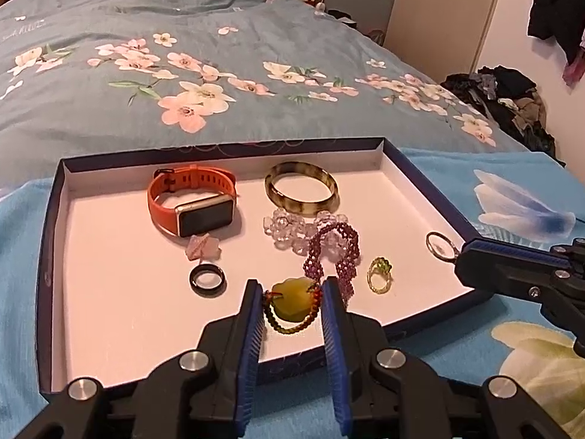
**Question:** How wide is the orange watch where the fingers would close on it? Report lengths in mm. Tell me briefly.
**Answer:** I'd estimate 62 mm.

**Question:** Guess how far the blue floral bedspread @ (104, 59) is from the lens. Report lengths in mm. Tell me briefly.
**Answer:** Approximately 564 mm.

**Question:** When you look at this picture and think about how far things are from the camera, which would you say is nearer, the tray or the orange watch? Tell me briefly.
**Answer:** The tray sits closer.

